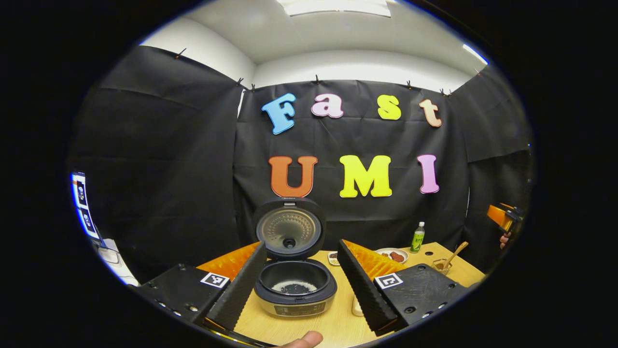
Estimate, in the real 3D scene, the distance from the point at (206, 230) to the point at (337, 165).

95.1 centimetres

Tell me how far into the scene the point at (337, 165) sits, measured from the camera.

92.1 centimetres

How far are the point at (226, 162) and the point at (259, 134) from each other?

31.9 centimetres

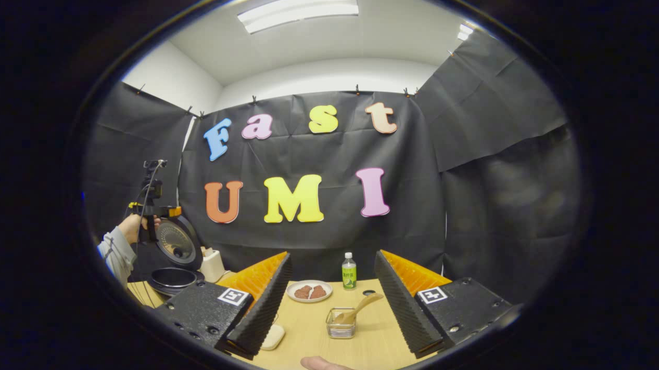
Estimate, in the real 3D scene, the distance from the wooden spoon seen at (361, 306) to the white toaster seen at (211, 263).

73.3 centimetres

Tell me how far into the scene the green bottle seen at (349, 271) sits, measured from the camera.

62.4 centimetres

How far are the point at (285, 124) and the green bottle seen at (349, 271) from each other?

105.5 centimetres

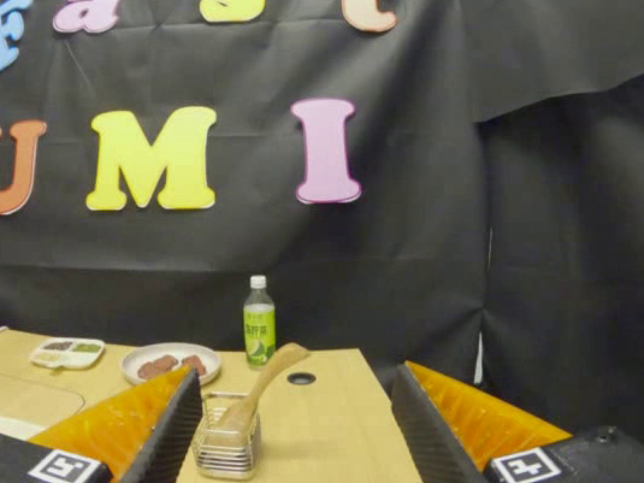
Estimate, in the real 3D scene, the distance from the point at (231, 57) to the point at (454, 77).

62.5 centimetres

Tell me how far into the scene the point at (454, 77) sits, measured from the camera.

95.7 centimetres

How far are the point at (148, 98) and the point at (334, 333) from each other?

87.4 centimetres

